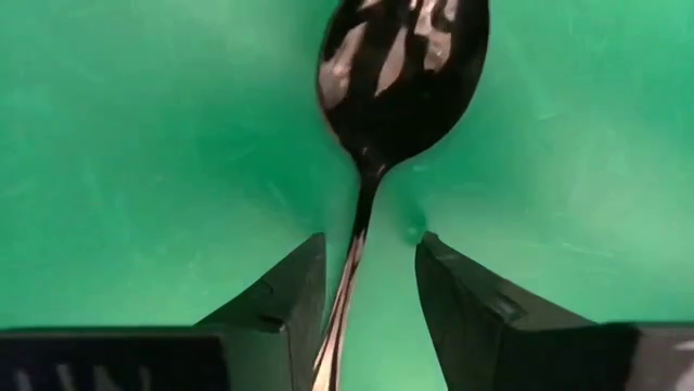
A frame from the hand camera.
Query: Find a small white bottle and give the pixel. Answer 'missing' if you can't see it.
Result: missing
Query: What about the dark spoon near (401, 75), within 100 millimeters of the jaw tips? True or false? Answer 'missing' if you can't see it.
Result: True
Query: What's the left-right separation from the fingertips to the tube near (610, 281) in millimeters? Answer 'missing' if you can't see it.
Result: missing
